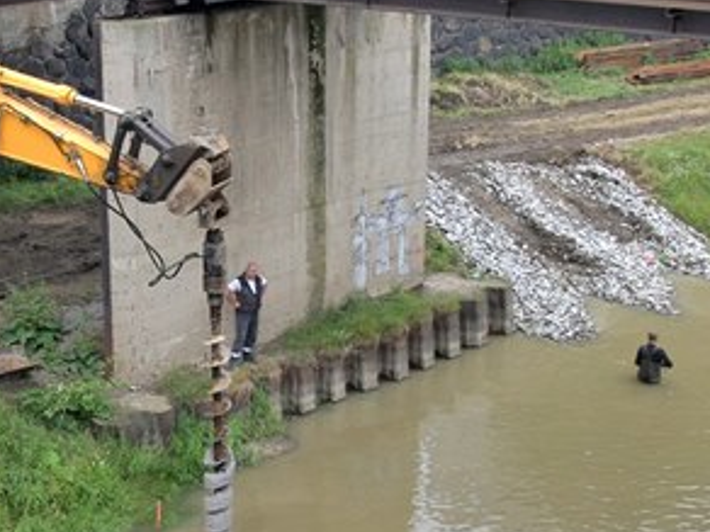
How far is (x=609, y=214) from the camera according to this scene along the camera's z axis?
97.1ft

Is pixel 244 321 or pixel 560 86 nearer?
pixel 244 321

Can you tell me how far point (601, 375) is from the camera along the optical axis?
2298 centimetres

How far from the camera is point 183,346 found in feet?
68.7

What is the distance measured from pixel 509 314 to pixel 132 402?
7.68m

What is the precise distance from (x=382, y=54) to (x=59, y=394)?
820 cm

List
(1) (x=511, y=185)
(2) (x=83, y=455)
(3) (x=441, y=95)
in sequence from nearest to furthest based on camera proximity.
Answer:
(2) (x=83, y=455) → (1) (x=511, y=185) → (3) (x=441, y=95)

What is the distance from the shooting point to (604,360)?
23.6 metres

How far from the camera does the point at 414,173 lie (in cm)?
2462

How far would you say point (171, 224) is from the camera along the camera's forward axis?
20186 mm

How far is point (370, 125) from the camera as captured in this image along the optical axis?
2366 cm

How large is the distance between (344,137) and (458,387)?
420 cm

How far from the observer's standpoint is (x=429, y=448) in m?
20.8

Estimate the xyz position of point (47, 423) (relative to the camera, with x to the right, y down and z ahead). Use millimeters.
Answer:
(-3785, 1955, 18199)

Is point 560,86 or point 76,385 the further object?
point 560,86

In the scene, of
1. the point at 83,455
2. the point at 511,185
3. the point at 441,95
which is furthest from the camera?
the point at 441,95

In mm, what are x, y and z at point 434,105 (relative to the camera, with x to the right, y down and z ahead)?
(1853, -3796, 35637)

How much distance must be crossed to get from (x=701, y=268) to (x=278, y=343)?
9391 mm

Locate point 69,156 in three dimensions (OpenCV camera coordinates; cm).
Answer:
(-289, -111, 1494)

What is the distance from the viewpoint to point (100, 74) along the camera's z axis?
62.1ft

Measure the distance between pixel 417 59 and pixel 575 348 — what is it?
5.23m

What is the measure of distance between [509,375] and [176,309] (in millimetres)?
5476
